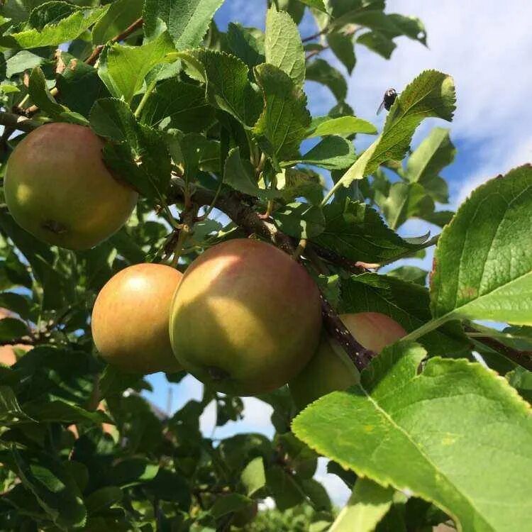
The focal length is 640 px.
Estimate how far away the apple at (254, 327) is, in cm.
26.4
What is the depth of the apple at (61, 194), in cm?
33.3
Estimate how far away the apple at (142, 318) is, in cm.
30.7
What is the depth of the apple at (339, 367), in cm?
27.7
